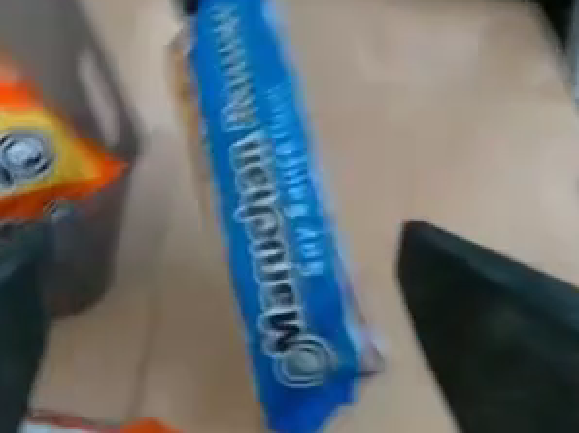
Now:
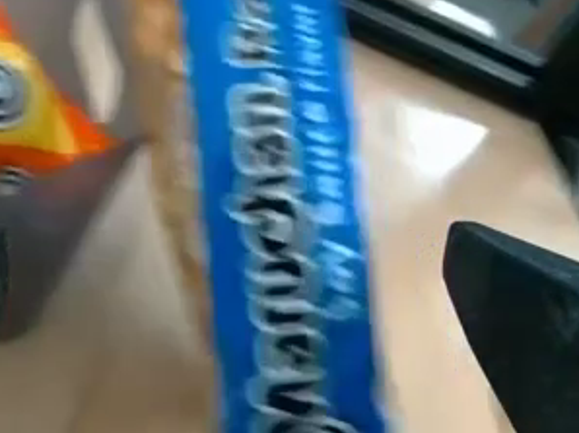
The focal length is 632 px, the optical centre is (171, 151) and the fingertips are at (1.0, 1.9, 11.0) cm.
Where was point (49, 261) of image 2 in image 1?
[101, 248]
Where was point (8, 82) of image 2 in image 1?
[37, 143]
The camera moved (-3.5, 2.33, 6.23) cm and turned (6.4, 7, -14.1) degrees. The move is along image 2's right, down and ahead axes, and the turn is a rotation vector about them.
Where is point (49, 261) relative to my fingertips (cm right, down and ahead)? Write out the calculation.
In image 1: (101, 248)
Lens distortion: small
With the camera's turn undone = (101, 248) rotated by (-6.4, -7, 14.1) degrees = (-12, 294)
Shift in x = -12 - 49 = -61 px
Pixels from centre = -12 - 171 = -183 px
Depth = (focal length * move right - pixels from centre * move ahead) / shift = (632 * (-3.5) - (-183) * 6.23) / (-61) = (-2212 - (-1140.09)) / (-61) = -1071.91 / (-61) = 17.6 cm
Right of the camera = (x - centre x) * depth / focal length = (49 - 171) * 17.6 / 632 = -3.4 cm
Down from the camera = (y - centre y) * depth / focal length = (261 - 151) * 17.6 / 632 = 3.1 cm
From the fingertips = (right, down, depth) - fingertips = (-3.4, 3.1, 17.6) - (1.0, 1.9, 11.0) = (-4.4, 1.2, 6.6) cm
Between the fingers? no
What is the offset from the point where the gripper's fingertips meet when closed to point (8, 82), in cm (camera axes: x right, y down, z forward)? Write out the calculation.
In image 1: (37, 143)
Lens distortion: small
With the camera's turn undone = (37, 143) rotated by (-6.4, -7, 14.1) degrees = (-48, 171)
Shift in y = 171 - 82 = 89 px
Pixels from centre = 171 - 151 = 20 px
Depth = (focal length * move down - pixels from centre * move ahead) / shift = (632 * 2.33 - 20 * 6.23) / 89 = (1472.56 - 124.6) / 89 = 1347.96 / 89 = 15.1 cm
Right of the camera = (x - centre x) * depth / focal length = (8 - 171) * 15.1 / 632 = -3.9 cm
Down from the camera = (y - centre y) * depth / focal length = (82 - 151) * 15.1 / 632 = -1.6 cm
From the fingertips = (right, down, depth) - fingertips = (-3.9, -1.6, 15.1) - (1.0, 1.9, 11.0) = (-4.9, -3.5, 4.1) cm
Between the fingers? no
